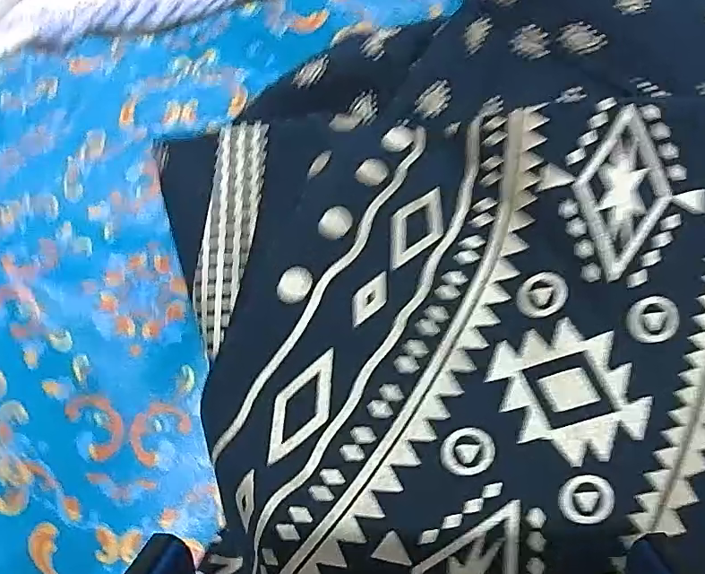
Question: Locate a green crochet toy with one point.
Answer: There isn't a green crochet toy in this view.

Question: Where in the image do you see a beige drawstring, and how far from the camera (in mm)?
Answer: There isn't a beige drawstring in this view.

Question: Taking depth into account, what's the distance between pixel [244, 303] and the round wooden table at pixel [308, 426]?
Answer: I can't tell, because I don't see any round wooden table.

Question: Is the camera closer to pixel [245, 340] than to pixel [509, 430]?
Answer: no

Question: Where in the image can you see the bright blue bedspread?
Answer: [48, 366]

